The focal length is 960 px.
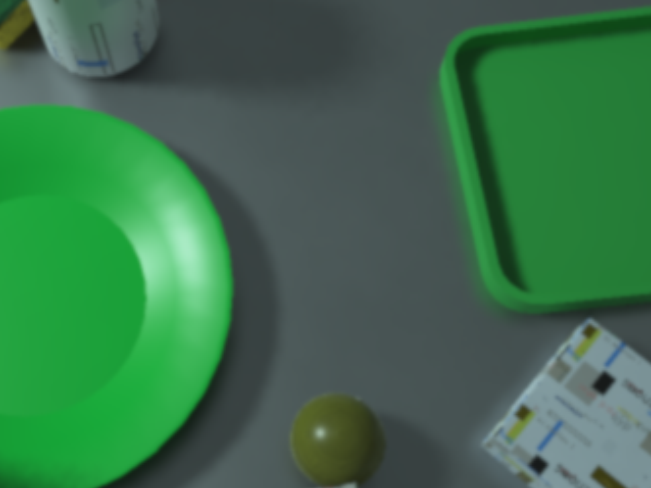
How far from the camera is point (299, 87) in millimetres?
529

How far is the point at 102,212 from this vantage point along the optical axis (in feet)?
1.616

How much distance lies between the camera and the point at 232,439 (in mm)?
462

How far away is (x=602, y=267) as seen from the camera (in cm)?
49.9

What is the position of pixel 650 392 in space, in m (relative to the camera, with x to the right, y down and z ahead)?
(0.141, 0.065, 0.454)

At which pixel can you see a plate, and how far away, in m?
[26, 306], 0.473 m

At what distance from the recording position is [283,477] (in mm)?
458

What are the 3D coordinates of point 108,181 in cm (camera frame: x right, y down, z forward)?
(-11.4, -3.3, 49.3)

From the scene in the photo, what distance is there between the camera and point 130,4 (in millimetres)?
475

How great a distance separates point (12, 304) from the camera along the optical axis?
18.62 inches

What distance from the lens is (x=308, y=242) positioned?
1.634 feet
